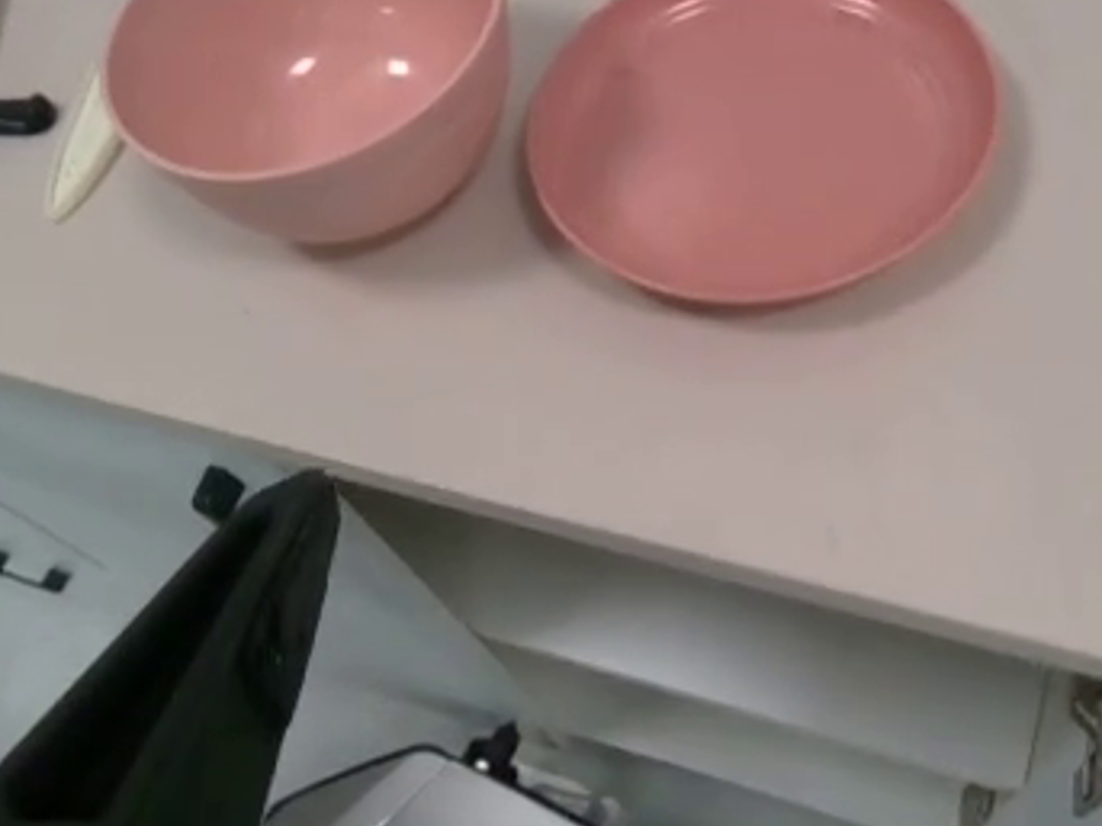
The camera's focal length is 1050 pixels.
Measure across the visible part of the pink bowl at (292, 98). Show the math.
Real span ≈ 13.6 cm
Opposite edges: (110, 98), (502, 98)
Span in the image = 502 - 110 = 392 px
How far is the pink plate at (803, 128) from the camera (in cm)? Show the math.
Real span ≈ 16.7 cm
Opposite edges: (531, 128), (997, 128)
Span in the image = 997 - 531 = 466 px
Distance from the camera = focal length * real span / span in the image = 1050 * 16.7 / 466 = 37.6 cm
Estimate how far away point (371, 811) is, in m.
0.901
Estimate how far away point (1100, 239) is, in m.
0.346
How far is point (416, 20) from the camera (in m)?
0.396
